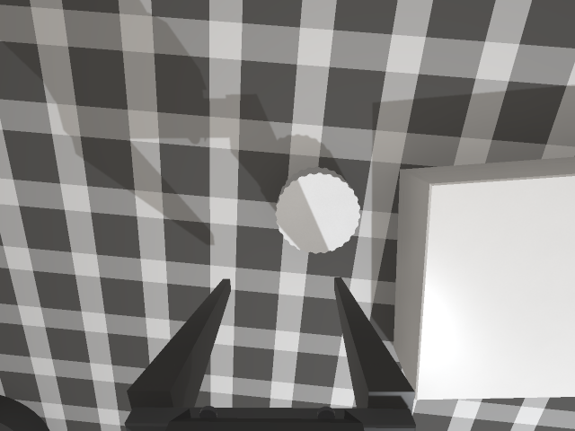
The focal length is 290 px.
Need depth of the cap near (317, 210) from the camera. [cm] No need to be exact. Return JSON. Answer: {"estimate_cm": 16}
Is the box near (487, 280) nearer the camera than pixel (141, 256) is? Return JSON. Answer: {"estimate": true}
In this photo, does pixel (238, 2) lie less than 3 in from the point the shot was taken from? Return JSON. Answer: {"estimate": false}
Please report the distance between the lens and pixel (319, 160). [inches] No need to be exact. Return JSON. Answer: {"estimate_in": 7}
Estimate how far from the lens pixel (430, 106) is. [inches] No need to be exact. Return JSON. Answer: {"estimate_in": 6}
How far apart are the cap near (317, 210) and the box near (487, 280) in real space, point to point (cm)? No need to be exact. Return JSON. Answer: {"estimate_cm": 9}
